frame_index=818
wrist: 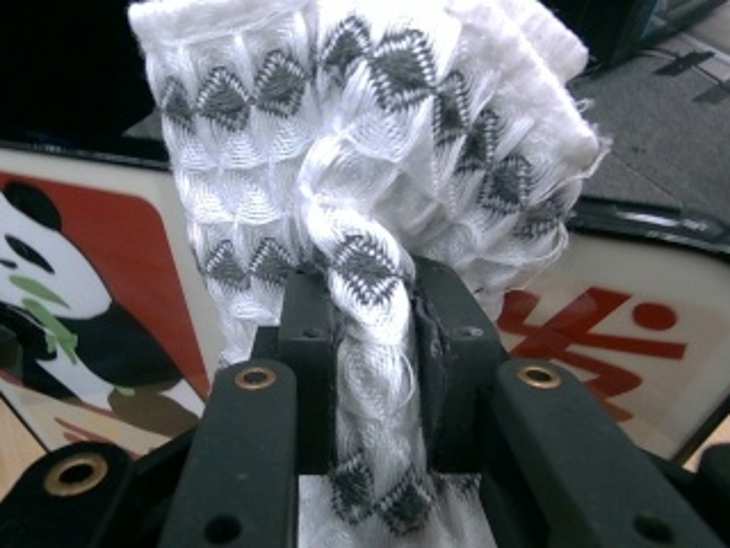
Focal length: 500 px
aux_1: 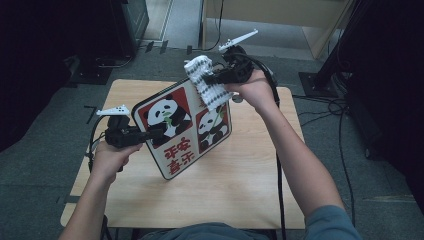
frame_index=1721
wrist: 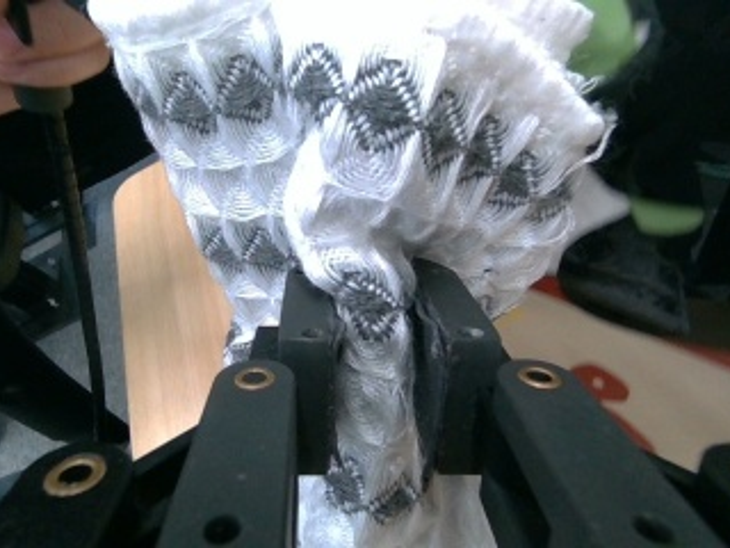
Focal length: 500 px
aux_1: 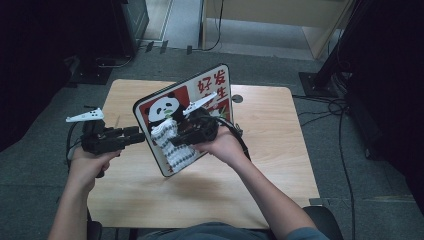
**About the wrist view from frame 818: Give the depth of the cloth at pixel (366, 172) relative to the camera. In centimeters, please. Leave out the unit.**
8.1

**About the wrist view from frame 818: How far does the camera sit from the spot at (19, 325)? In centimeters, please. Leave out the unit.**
20.0

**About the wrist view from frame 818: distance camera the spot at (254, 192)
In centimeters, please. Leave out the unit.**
9.1

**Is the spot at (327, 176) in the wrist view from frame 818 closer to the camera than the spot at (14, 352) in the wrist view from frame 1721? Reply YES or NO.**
YES

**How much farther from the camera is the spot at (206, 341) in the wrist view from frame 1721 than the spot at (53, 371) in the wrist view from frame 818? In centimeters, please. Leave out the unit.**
10.8

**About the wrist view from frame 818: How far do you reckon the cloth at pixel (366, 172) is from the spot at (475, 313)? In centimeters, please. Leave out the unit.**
2.9

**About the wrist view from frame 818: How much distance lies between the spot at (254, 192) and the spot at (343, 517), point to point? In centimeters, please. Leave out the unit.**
6.0

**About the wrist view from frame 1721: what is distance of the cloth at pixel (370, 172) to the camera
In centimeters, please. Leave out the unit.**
7.7

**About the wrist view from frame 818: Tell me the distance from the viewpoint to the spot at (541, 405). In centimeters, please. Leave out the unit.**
6.5

